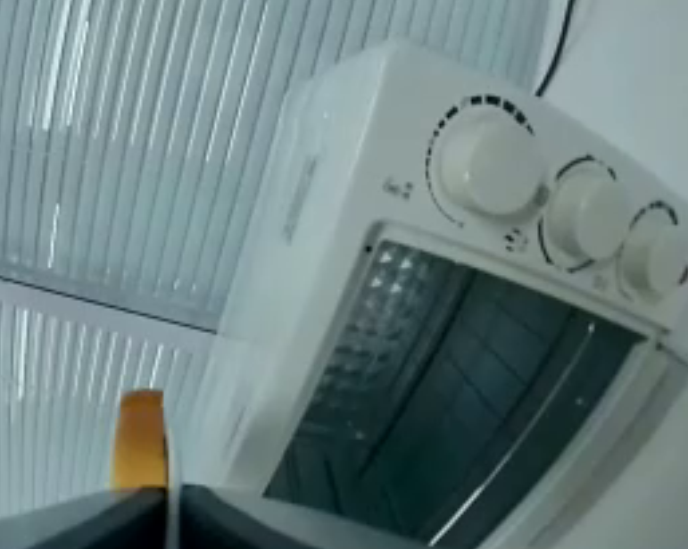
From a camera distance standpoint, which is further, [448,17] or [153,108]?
[448,17]

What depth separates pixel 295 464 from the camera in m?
0.452

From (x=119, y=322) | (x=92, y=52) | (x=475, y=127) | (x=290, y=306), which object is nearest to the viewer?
(x=475, y=127)

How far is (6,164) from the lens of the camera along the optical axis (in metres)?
0.334

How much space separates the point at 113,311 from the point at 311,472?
303mm

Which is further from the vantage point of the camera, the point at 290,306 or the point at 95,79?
the point at 95,79

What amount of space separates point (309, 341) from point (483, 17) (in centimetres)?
47.0

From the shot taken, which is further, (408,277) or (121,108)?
(408,277)

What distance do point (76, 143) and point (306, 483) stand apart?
46.3 cm

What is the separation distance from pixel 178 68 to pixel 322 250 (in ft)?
1.069

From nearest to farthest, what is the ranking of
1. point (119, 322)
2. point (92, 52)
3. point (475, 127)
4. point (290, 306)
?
point (475, 127)
point (290, 306)
point (92, 52)
point (119, 322)

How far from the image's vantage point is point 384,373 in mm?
503

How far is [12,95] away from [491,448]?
0.586 m

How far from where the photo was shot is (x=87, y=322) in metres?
0.409

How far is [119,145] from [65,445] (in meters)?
0.444

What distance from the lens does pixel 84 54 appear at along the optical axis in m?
0.333

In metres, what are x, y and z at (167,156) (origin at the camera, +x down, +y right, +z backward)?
(-0.130, -0.180, -0.395)

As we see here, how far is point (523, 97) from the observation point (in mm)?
166

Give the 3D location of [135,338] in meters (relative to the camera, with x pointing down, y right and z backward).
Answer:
(0.080, -0.247, -0.440)

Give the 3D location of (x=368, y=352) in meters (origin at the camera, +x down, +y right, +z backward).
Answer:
(0.089, 0.030, -0.488)

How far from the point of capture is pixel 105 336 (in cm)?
42.8

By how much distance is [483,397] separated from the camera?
37.7 centimetres

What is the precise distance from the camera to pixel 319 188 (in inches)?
7.56
